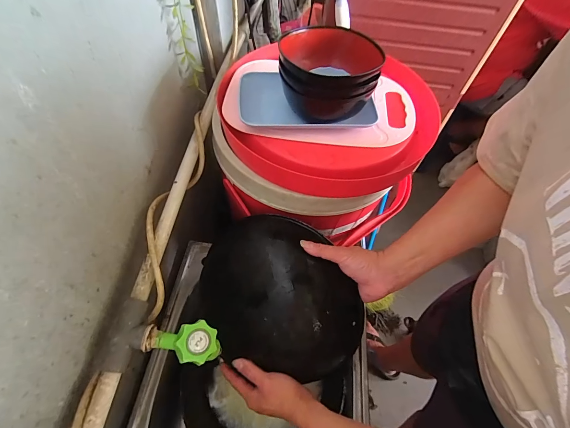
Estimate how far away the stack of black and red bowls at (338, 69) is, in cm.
47.7
